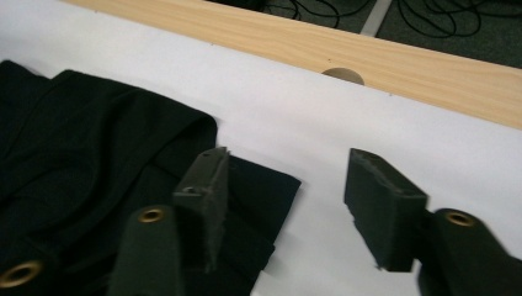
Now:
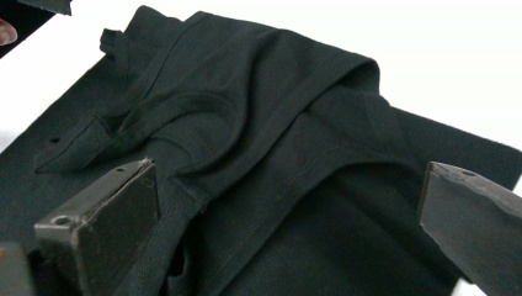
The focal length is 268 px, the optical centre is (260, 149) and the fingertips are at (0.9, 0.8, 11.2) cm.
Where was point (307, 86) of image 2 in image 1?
[152, 141]
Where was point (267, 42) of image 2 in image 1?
[122, 103]
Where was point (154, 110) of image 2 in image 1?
[15, 170]
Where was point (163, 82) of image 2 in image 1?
[25, 141]
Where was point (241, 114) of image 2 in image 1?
[97, 169]
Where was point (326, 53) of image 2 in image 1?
[171, 112]
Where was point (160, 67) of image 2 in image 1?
[21, 127]
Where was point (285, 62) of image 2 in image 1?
[136, 121]
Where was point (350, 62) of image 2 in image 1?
[188, 119]
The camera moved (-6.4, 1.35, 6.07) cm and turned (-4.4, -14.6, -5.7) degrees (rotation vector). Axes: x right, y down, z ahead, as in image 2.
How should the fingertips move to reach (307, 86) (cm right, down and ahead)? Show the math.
Match in image 1: (152, 141)
Lens distortion: small
With the camera's turn undone = (152, 141) rotated by (4.4, 14.6, 5.7) degrees = (227, 115)
Disparity in x = 227 - 307 = -80 px
Pixels from centre = 227 - 260 = -33 px
Depth = (focal length * move right - pixels from centre * move ahead) / disparity = (268 * (-6.4) - (-33) * 6.07) / (-80) = (-1715.2 - (-200.31)) / (-80) = -1514.89 / (-80) = 18.9 cm
Right of the camera = (x - centre x) * depth / focal length = (307 - 260) * 18.9 / 268 = 3.3 cm
Down from the camera = (y - centre y) * depth / focal length = (86 - 149) * 18.9 / 268 = -4.4 cm
Offset = (right, down, depth) - fingertips = (3.3, -4.4, 18.9) - (0.9, 0.8, 11.2) = (2.4, -5.2, 7.7) cm
Would closing now pinch that exact spot? no
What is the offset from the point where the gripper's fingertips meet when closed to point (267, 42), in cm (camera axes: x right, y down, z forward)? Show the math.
Match in image 1: (122, 103)
Lens distortion: small
With the camera's turn undone = (122, 103) rotated by (4.4, 14.6, 5.7) degrees = (204, 77)
Disparity in x = 204 - 267 = -63 px
Pixels from centre = 204 - 260 = -56 px
Depth = (focal length * move right - pixels from centre * move ahead) / disparity = (268 * (-6.4) - (-56) * 6.07) / (-63) = (-1715.2 - (-339.92)) / (-63) = -1375.28 / (-63) = 21.8 cm
Right of the camera = (x - centre x) * depth / focal length = (267 - 260) * 21.8 / 268 = 0.6 cm
Down from the camera = (y - centre y) * depth / focal length = (42 - 149) * 21.8 / 268 = -8.7 cm
Offset = (right, down, depth) - fingertips = (0.6, -8.7, 21.8) - (0.9, 0.8, 11.2) = (-0.3, -9.5, 10.6) cm
Would closing now pinch that exact spot? no
